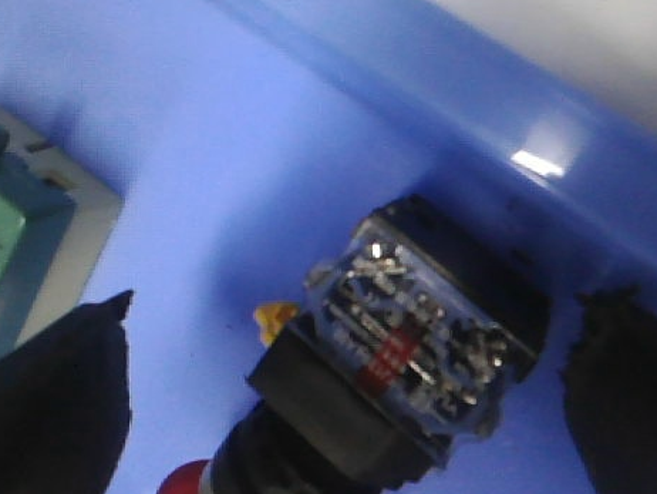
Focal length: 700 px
> I'm trying to figure out if the surface at <575, 275> or the surface at <268, 194> is closer to the camera. Which?
The surface at <575, 275>
> Is the surface at <421, 47> nearer the camera than the surface at <29, 215>, or is it the reverse?
The surface at <421, 47>
> Which is farther out, the surface at <151, 393> or the surface at <320, 116>?
The surface at <151, 393>
> Measure how far the surface at <320, 116> and the surface at <268, 194> are from each other. Roughly is fine.
~21 mm
> Compute the depth of the surface at <273, 238> in camera coordinates. Roughly is fine.
~151 mm
> What's the as-the-crow-flies distance from the surface at <575, 275> to the surface at <29, 215>? Roughly is fine.
~105 mm
> Based on this photo, what's the distance between the surface at <151, 393> and the surface at <273, 238>? Roughly is fine.
~53 mm
